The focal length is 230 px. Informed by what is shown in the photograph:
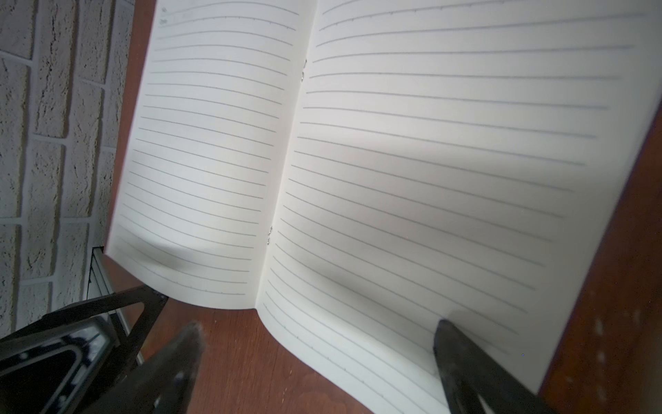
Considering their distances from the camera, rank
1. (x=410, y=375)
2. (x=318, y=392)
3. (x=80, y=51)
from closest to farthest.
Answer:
(x=410, y=375)
(x=318, y=392)
(x=80, y=51)

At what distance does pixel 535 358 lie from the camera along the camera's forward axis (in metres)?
0.08

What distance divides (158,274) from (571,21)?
0.26m

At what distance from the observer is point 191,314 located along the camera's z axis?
221mm

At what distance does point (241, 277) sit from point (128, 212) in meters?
0.12

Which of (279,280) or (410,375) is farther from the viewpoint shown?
(279,280)

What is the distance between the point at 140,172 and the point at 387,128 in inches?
7.91

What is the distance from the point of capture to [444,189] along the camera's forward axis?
9.6 cm

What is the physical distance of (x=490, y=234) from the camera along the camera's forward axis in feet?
0.29

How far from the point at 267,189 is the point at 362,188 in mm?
71

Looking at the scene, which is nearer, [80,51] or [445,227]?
[445,227]

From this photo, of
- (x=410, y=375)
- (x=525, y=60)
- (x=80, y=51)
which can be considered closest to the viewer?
(x=525, y=60)

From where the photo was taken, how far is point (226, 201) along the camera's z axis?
0.16m

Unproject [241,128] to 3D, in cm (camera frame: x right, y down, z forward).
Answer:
(-5.4, -4.8, 15.8)

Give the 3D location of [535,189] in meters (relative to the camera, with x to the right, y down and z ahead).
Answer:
(0.074, -0.005, 0.080)

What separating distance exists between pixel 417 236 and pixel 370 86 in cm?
7.1

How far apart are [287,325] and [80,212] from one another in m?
0.57

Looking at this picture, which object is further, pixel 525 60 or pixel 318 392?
pixel 318 392

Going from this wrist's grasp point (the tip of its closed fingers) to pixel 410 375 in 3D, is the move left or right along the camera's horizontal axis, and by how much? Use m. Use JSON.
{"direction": "right", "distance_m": 0.039}

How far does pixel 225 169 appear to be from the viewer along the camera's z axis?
162 millimetres

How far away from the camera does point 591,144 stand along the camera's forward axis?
0.07 meters

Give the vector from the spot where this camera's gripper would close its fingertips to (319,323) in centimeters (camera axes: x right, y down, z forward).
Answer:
(-0.1, 1.3, 3.7)

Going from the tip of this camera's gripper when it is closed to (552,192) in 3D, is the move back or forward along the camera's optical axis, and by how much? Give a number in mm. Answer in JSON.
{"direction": "back", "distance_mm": 18}

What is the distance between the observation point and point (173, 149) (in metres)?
0.18

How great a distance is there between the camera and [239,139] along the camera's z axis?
6.24 inches

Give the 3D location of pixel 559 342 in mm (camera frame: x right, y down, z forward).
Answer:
(78, 42, 76)

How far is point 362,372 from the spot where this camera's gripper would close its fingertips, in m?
0.04
